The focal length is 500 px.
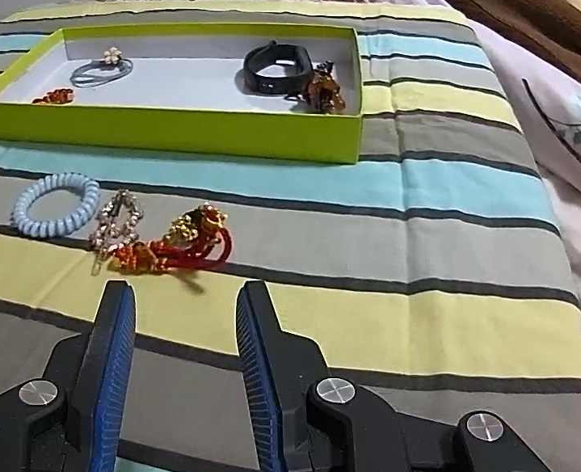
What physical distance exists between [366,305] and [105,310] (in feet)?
0.493

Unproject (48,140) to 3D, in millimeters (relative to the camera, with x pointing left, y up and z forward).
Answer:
(170, 66, 318)

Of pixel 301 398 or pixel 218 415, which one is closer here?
pixel 301 398

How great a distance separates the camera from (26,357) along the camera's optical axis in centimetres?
19.6

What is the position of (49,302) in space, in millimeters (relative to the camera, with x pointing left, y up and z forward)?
(115, -35, 222)

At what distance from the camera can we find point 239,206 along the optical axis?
0.279 metres

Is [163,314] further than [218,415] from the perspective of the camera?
Yes

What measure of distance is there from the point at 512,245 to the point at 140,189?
0.218 m

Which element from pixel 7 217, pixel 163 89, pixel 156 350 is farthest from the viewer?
pixel 163 89

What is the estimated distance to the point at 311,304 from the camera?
231 mm

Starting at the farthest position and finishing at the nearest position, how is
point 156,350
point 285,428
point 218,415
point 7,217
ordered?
point 7,217, point 156,350, point 218,415, point 285,428

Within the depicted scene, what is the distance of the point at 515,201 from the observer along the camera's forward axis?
0.923 ft

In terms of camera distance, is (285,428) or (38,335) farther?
(38,335)

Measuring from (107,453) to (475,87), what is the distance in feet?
1.276

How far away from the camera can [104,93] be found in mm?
372

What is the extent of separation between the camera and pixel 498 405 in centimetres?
19.0

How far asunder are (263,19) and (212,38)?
0.338 feet

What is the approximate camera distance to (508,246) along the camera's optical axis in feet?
0.838

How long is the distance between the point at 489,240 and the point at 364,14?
0.336m

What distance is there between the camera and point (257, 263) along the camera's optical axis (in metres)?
0.249

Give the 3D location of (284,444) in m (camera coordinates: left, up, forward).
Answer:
(0.000, -0.034, 0.077)

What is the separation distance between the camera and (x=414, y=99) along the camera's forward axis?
0.357 metres

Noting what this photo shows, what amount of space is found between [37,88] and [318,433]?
0.411 metres
